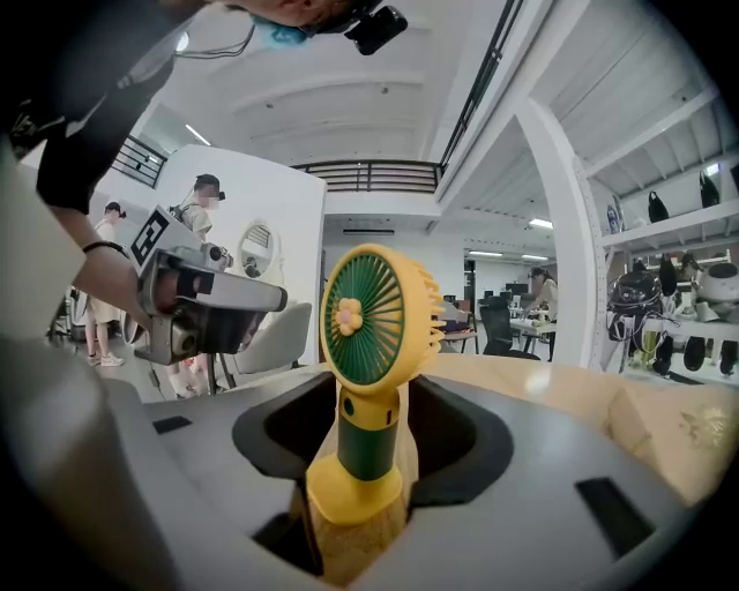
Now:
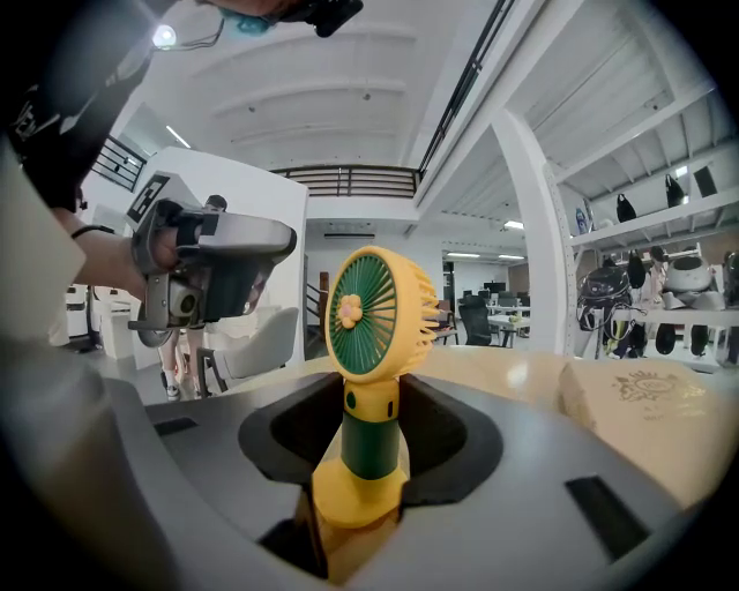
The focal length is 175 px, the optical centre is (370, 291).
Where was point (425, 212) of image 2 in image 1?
[446, 208]
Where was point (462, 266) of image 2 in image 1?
[484, 265]
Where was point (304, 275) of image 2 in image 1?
[321, 269]
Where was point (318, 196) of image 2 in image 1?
[336, 191]
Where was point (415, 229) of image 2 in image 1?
[436, 225]
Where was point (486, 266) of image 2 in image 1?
[509, 265]
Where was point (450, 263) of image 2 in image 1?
[472, 262]
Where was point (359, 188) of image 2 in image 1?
[379, 183]
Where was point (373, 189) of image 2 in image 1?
[393, 184]
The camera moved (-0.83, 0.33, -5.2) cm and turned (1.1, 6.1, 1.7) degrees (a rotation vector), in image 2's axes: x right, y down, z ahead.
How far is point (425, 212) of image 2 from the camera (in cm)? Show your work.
Same point in image 1: (446, 208)
Lens distortion: too large to triangulate
Estimated depth: about 293.3 cm
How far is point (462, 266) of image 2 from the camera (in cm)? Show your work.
Same point in image 1: (484, 265)
Lens distortion: too large to triangulate
Estimated depth: about 552.4 cm
